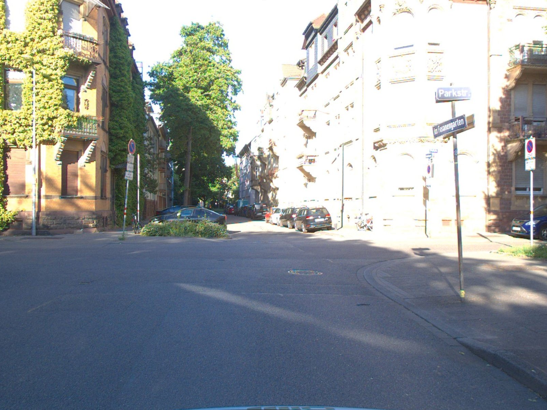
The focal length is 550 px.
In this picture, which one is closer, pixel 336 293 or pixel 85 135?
pixel 336 293

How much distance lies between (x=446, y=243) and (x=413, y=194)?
7836 millimetres

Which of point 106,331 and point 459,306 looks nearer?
point 106,331

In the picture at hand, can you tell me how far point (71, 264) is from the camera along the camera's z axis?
13.2 metres

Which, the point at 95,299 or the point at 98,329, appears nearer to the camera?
the point at 98,329

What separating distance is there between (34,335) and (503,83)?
2767 centimetres

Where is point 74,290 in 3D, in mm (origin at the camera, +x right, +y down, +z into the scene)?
(-3411, 1402, 9385)

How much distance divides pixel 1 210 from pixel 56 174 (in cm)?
279

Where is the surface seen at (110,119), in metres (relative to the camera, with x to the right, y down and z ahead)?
(-9.22, -4.60, 30.92)

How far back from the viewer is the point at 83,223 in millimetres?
26216

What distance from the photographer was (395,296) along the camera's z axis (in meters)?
9.34

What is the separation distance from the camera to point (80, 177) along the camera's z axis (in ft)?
85.9

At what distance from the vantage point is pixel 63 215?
25333 mm

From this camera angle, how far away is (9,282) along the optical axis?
34.6 feet

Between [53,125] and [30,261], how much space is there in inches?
484

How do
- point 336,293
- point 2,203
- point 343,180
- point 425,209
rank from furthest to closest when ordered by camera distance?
1. point 343,180
2. point 425,209
3. point 2,203
4. point 336,293

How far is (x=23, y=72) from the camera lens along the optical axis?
24440 mm

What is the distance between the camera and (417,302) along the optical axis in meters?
8.64

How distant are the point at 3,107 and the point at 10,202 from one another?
407cm

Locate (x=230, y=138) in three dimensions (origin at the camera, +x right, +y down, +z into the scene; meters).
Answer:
(-3.67, -5.44, 47.41)

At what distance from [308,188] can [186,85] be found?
14219mm

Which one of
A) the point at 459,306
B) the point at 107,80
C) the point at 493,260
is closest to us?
the point at 459,306

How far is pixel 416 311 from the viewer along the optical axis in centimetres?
805
